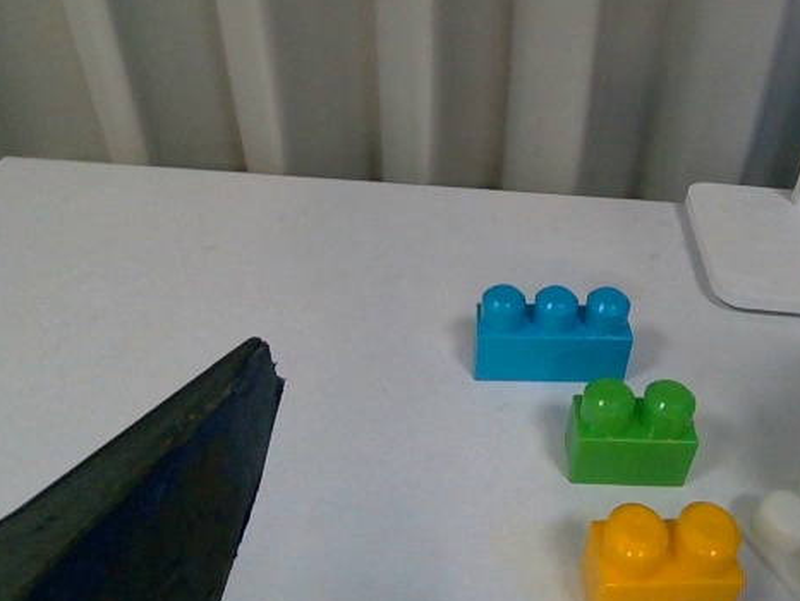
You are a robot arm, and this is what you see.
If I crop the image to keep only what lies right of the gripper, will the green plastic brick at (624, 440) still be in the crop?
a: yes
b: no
a

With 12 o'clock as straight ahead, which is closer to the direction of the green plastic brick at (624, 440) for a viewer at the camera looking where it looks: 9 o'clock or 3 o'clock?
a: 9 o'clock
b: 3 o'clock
b

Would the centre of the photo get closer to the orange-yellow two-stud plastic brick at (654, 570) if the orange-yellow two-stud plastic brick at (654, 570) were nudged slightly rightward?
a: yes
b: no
b

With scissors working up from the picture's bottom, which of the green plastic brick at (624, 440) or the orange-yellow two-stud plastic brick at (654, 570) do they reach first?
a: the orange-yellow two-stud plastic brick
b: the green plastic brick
a

